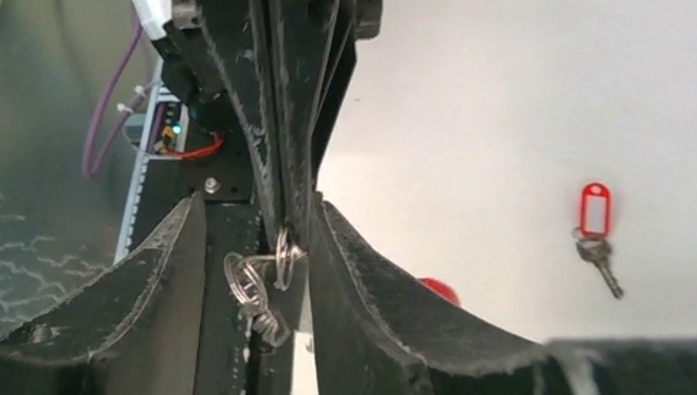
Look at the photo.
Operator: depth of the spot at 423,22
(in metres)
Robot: Close to 0.663 m.
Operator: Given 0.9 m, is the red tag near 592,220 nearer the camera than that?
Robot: Yes.
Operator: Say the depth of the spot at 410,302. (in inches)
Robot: 3.5 in from the camera.
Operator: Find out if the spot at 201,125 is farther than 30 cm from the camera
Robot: Yes.
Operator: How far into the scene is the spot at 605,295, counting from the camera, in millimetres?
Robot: The spot at 605,295 sits about 523 mm away.
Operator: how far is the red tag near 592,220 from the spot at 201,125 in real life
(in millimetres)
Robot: Best guess: 350 mm.
